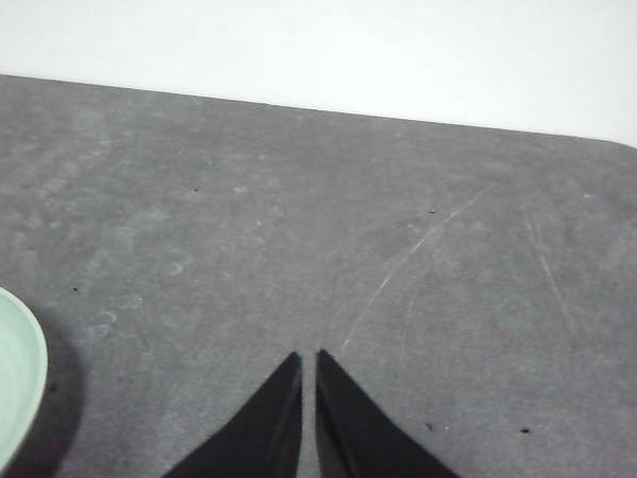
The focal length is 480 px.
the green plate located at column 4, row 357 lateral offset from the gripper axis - 15.7 centimetres to the left
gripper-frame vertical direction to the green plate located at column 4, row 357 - down
